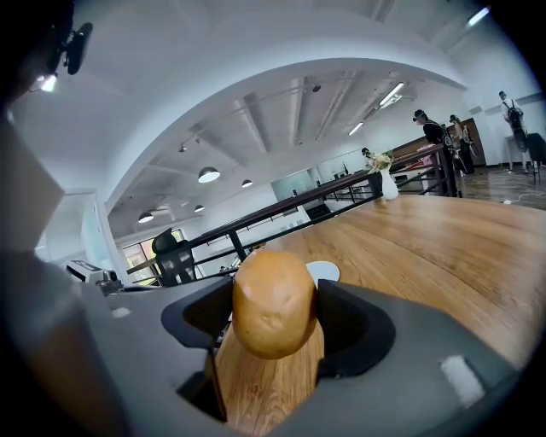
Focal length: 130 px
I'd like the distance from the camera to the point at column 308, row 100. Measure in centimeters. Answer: 297.4 centimeters
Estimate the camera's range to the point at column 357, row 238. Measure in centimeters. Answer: 46.1 centimeters
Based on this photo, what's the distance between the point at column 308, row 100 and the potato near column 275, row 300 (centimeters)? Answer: 464.1 centimeters
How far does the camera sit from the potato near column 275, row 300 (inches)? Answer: 3.0 inches
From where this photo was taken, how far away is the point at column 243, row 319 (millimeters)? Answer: 74 millimeters
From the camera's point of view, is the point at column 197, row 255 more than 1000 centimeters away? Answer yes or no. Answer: no
